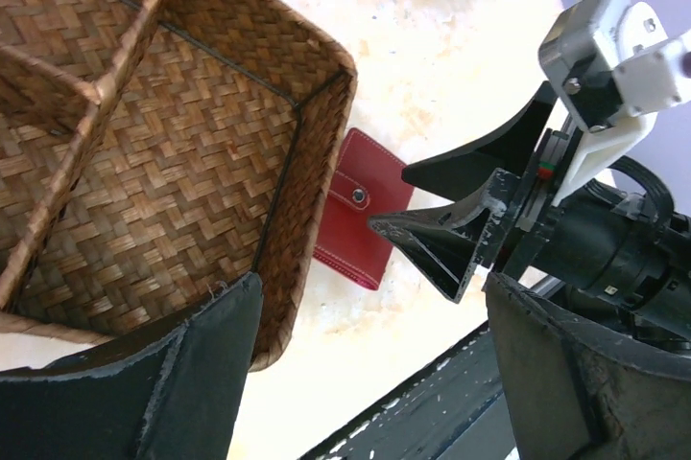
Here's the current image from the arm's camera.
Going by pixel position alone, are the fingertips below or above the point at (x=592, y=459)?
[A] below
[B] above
[B] above
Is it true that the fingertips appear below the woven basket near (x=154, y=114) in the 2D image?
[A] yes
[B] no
[A] yes
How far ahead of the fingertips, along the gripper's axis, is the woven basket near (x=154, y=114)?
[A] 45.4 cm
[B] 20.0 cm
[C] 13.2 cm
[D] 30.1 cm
[C] 13.2 cm
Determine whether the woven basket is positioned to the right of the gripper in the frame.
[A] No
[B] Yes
[A] No
